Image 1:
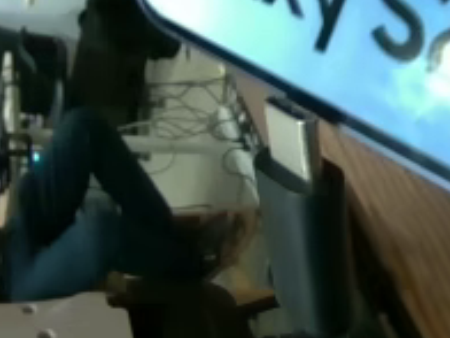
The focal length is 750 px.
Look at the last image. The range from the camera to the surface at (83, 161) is 2.3 m.
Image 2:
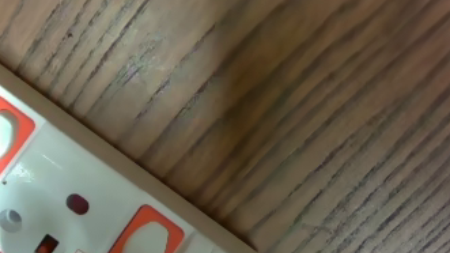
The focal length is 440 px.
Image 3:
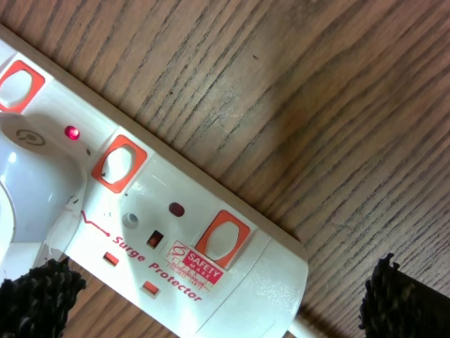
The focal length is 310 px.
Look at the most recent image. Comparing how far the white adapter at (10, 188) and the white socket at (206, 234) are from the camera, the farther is the white socket.
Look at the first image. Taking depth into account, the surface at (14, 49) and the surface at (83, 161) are 1.5 m apart.
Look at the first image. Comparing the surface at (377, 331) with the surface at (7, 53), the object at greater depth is the surface at (7, 53).
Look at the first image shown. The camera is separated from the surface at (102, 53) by 3.6 m.
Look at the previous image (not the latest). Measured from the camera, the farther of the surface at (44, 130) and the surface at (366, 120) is the surface at (366, 120).
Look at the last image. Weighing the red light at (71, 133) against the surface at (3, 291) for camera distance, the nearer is the surface at (3, 291).
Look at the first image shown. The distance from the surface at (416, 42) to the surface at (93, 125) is 2.3 m.
